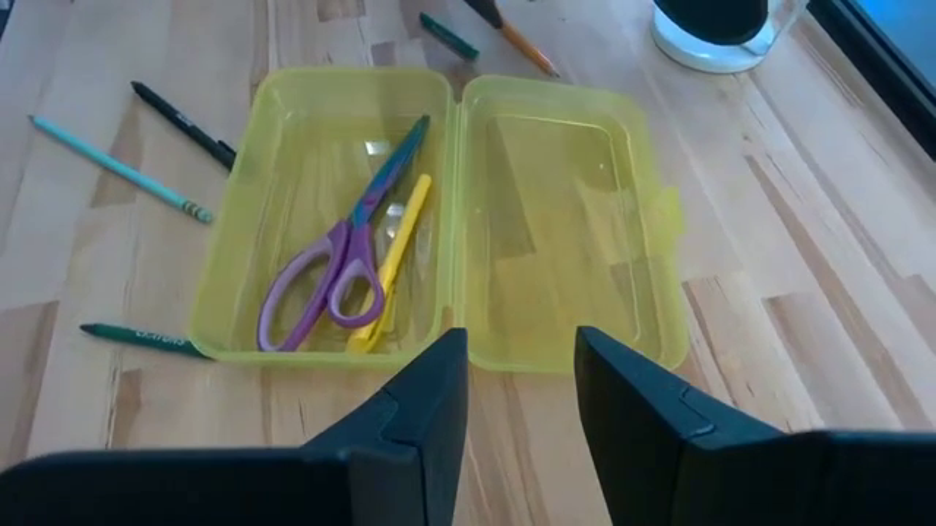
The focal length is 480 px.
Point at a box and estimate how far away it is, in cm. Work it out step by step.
Location: (563, 219)
Edges: (220, 213), (681, 226)
Size in pixels = sqrt((681 - 220)**2 + (226 - 213)**2) = 461 px
True size ~ 30.5 cm
Depth = focal length * true size / size in pixels = 480 * 30.5 / 461 = 31.8 cm
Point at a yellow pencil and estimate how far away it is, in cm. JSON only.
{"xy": [391, 263], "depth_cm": 30.5}
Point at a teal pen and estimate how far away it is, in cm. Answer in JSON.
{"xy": [448, 37], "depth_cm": 41.1}
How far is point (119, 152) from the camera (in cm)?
35.3
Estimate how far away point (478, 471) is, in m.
0.258
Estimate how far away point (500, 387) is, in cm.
27.8
